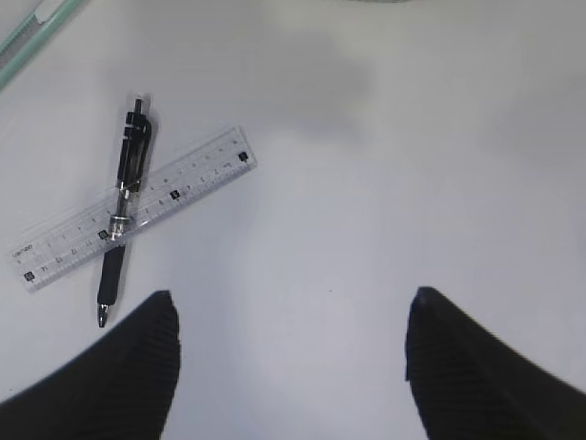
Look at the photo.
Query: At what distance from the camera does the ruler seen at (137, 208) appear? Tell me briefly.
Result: 11.8 in.
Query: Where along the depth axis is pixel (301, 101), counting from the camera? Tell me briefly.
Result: Around 11.9 in.
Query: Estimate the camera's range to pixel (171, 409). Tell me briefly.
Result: About 12.6 in.
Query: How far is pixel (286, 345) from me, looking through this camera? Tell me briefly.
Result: Estimated at 12.5 in.
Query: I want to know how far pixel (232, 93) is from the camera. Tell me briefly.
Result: Somewhere near 11.8 in.
